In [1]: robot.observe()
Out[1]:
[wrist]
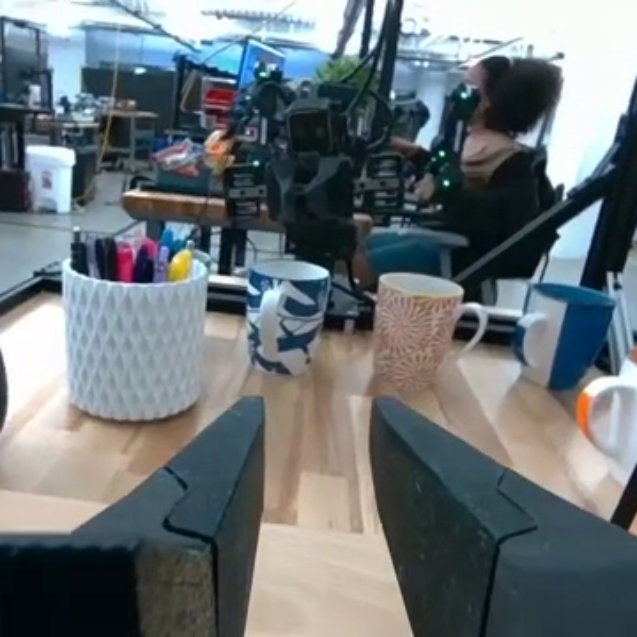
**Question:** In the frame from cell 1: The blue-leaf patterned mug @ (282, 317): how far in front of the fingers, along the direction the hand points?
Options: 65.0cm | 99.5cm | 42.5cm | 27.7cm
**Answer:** 42.5cm

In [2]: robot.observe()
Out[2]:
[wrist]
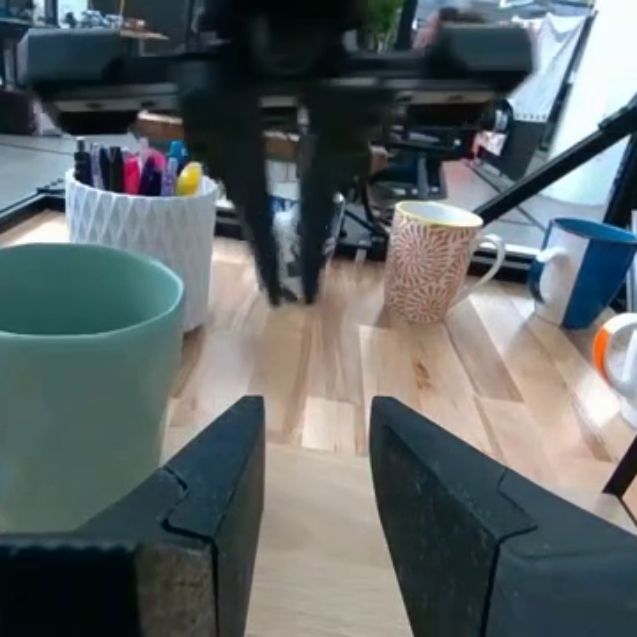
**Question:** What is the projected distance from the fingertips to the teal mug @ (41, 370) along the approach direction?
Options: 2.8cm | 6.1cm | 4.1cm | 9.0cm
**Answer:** 6.1cm

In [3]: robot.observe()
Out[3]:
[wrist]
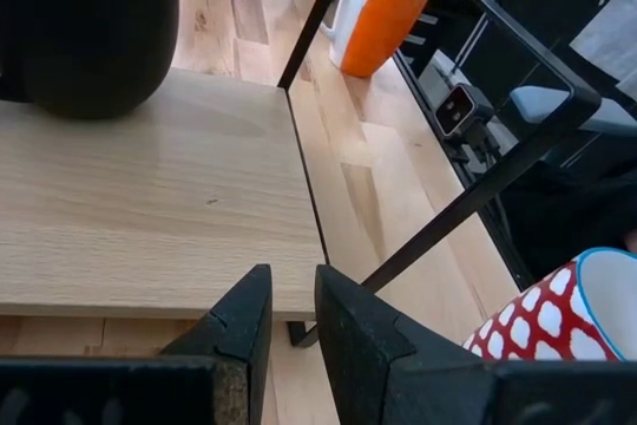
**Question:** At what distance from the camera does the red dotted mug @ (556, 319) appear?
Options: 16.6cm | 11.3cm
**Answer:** 16.6cm

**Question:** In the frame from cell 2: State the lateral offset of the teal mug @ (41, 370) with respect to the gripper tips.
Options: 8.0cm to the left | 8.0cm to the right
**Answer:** 8.0cm to the left

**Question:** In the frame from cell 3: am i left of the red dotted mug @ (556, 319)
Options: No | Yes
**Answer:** Yes

